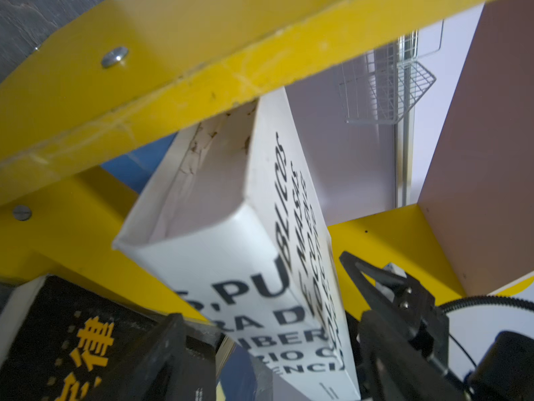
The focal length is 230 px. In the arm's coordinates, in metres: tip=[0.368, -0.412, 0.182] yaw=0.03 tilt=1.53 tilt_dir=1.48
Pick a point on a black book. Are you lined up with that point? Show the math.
Black book: pixel (61, 336)
Going straight down, the gripper lands at: (265, 327)
Error right in the picture ≈ 0.000 m
Error up in the picture ≈ 0.018 m, ignoring height (the point only appears below the landing spot because of the viewpoint)
Picture right, in the arm's axes = (cos(yaw), sin(yaw)) = (cos(0.03), sin(0.03)) = (1.000, 0.030)
Picture up, in the arm's axes = (-sin(yaw), cos(yaw)) = (-0.030, 1.000)
Move = error right × picture right + error up × picture up = 0.000 × (1.000, 0.030) + 0.018 × (-0.030, 1.000) = (-0.001, 0.018) m
Goal = tip + move = (0.368, -0.412) + (-0.001, 0.018) = (0.367, -0.394) m
Length of the move = √((-0.001)² + 0.018²) = 0.018 m
Lined up (within 0.02 m)? 0.018 < 0.02, so yes
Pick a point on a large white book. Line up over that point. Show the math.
Large white book: pixel (224, 229)
Going straight down, the gripper lands at: (265, 327)
Error right in the picture ≈ -0.059 m
Error up in the picture ≈ -0.010 m, ignoring height (the point only appears above the landing spot because of the viewpoint)
Picture right, in the arm's axes = (cos(yaw), sin(yaw)) = (cos(0.03), sin(0.03)) = (1.000, 0.030)
Picture up, in the arm's axes = (-sin(yaw), cos(yaw)) = (-0.030, 1.000)
Move = error right × picture right + error up × picture up = -0.059 × (1.000, 0.030) + (-0.010) × (-0.030, 1.000) = (-0.059, -0.012) m
Goal = tip + move = (0.368, -0.412) + (-0.059, -0.012) = (0.309, -0.424) m
Length of the move = √((-0.059)² + (-0.012)²) = 0.060 m
Already lined up (within 0.02 m)? 0.060 ≥ 0.02, so no
